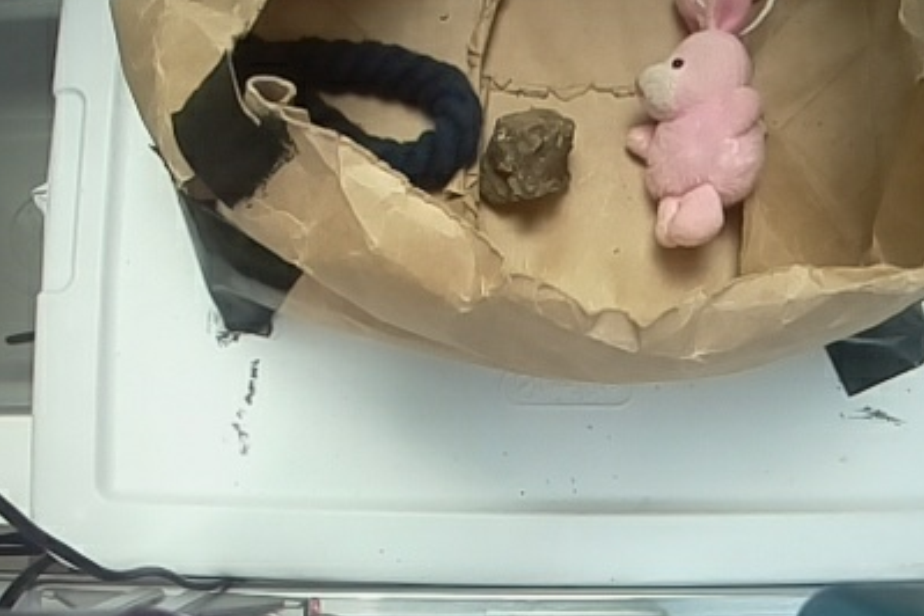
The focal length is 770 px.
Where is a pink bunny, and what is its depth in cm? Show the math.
Position in the image: (702, 147)
Opposite edges: (639, 90), (759, 98)
Span in pixels = √((759 − 639)² + (98 − 90)²) = 120 px
True span ≈ 4.1 cm
Distance from the camera = focal length × true span ÷ span in pixels = 770 × 4.1 ÷ 120 = 26.3 cm
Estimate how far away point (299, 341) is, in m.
0.29
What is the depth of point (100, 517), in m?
0.29
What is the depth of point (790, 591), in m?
0.28
